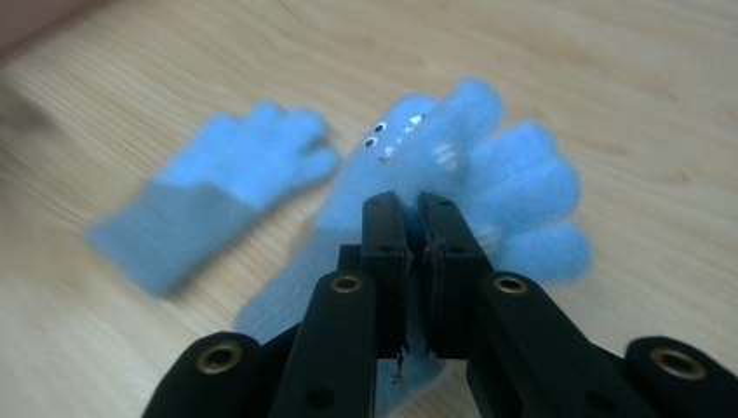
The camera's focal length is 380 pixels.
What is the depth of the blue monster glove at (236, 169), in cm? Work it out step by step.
True size ≈ 12.9 cm
Edge pixels: (114, 262), (313, 113)
Apparent size = √((313 - 114)² + (262 - 113)²) = 249 px
Depth = focal length × true size / apparent size = 380 × 12.9 / 249 = 19.7 cm
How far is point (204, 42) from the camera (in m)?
0.279
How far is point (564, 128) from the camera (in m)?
0.223
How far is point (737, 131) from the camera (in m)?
0.216
